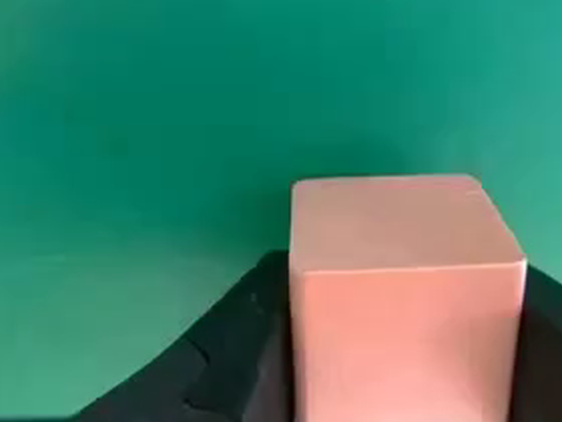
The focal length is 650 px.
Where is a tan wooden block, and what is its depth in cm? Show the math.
Position in the image: (402, 314)
Edges: (294, 350), (514, 350)
Size in the image = 514 - 294 = 220 px
Real size ≈ 2.8 cm
Distance from the camera = focal length * real size / size in the image = 650 * 2.8 / 220 = 8.3 cm
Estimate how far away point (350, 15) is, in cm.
10.9
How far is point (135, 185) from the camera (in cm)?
11.3
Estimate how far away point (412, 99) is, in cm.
11.9
